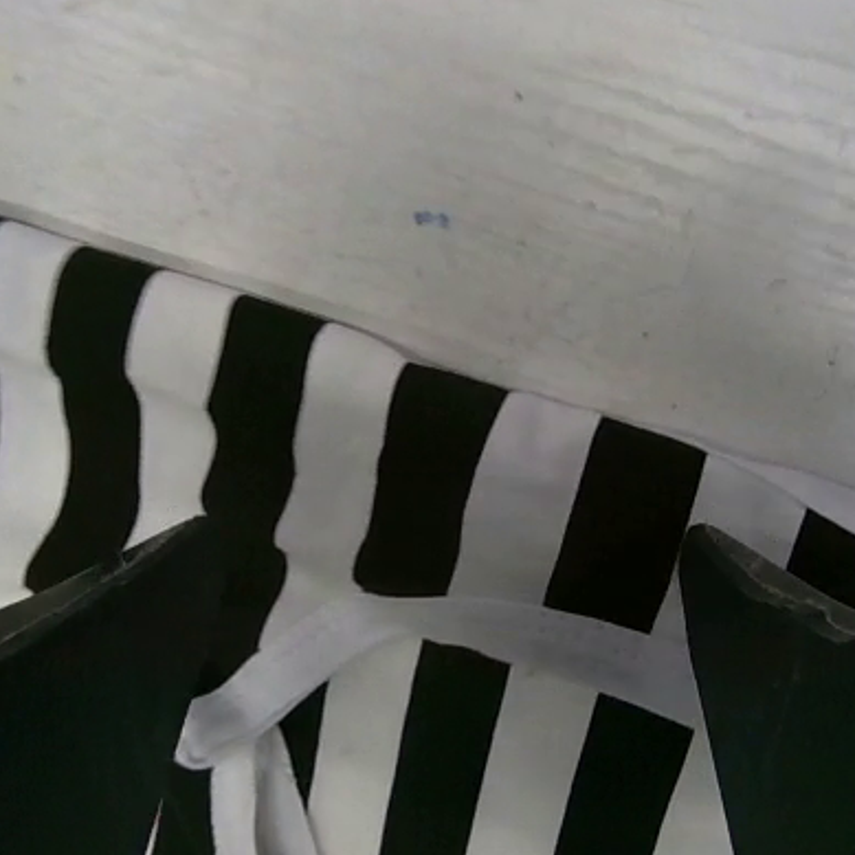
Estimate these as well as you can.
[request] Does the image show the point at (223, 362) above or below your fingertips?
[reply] above
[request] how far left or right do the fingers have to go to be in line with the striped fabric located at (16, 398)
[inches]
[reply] 4.0 left
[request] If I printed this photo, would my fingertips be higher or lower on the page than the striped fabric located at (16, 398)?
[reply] lower
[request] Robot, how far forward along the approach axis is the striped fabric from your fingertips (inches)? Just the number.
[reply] 2.0
